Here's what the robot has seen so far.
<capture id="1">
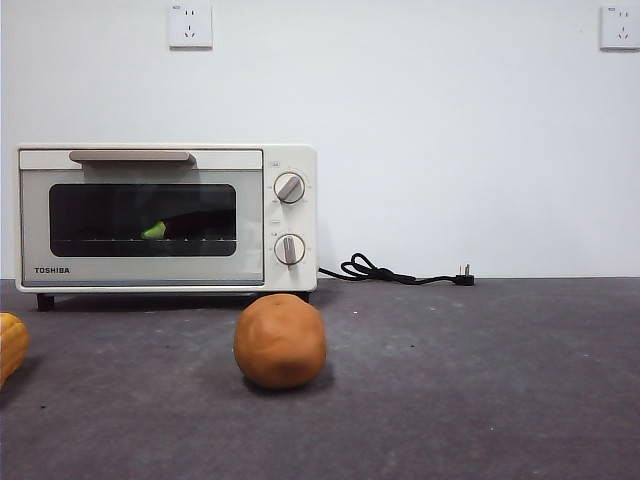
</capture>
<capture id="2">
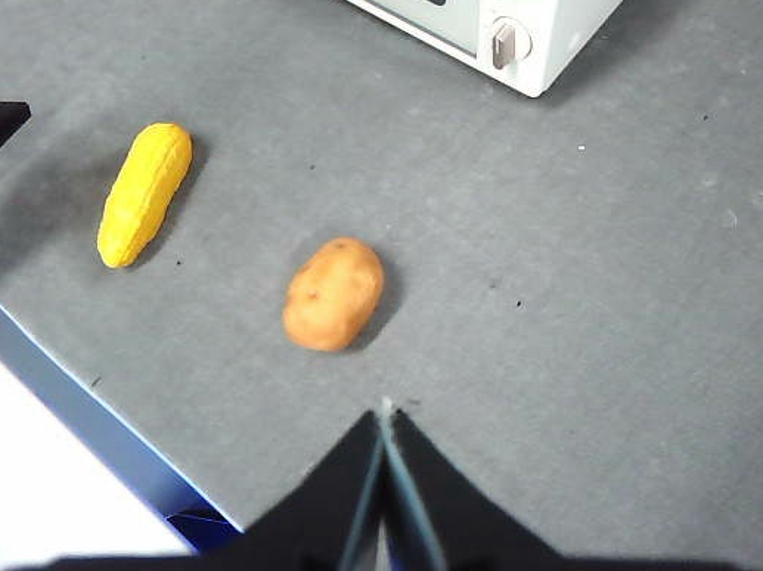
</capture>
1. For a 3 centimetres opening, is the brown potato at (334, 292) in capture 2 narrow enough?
no
